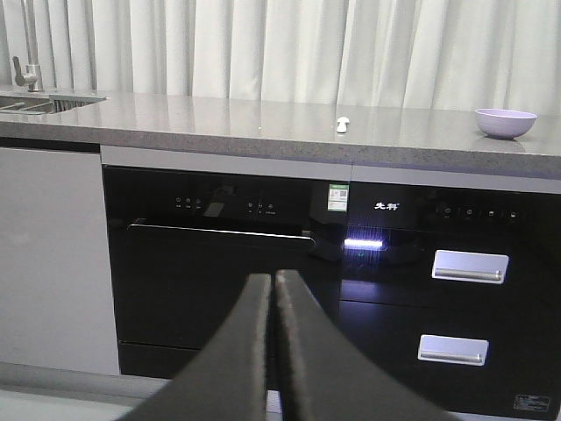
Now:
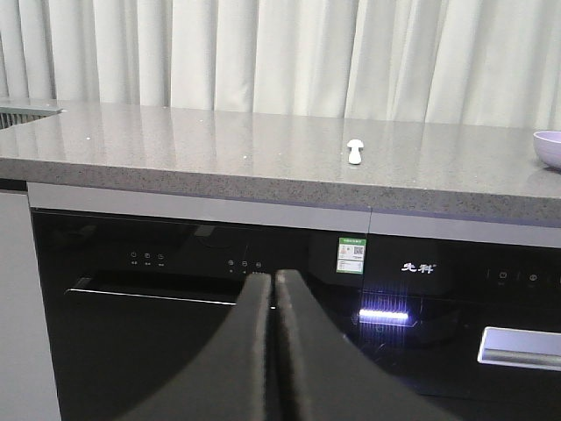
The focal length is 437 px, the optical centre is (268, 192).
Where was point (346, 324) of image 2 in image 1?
[335, 251]
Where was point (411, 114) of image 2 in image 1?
[391, 101]
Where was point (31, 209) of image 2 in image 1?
[102, 165]
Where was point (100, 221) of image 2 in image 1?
[154, 174]
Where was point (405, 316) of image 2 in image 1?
[380, 243]
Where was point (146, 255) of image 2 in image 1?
[187, 200]
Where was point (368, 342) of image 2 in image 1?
[352, 263]
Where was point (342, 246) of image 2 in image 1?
[331, 190]
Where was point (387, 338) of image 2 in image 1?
[366, 259]
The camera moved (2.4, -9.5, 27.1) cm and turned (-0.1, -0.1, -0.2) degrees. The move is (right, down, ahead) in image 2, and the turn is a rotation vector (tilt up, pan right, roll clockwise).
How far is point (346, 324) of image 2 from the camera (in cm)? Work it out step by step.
Same point in image 1: (335, 251)
Lens distortion: small
Corrected for the turn = (335, 251) rotated by (0.1, 0.1, 0.2) degrees = (336, 250)
Parallax in y = 250 - 324 = -74 px
Pixels from centre = 250 - 192 = 58 px
Depth = (focal length × move down - pixels from centre × move ahead) / parallax = (437 × (-9.5) - 58 × 27.1) / (-74) = (-4151.5 - 1571.8) / (-74) = -5723.3 / (-74) = 77.3 cm
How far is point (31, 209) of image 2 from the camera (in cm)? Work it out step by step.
Same point in image 1: (102, 165)
Lens distortion: small
Corrected for the turn = (102, 165) rotated by (0.1, 0.1, 0.2) degrees = (103, 164)
Parallax in x = 103 - 31 = 72 px
Pixels from centre = 103 - 268 = -165 px
Depth = (focal length × move right - pixels from centre × move ahead) / parallax = (437 × 2.4 - (-165) × 27.1) / 72 = (1048.8 - (-4471.5)) / 72 = 5520.3 / 72 = 76.7 cm
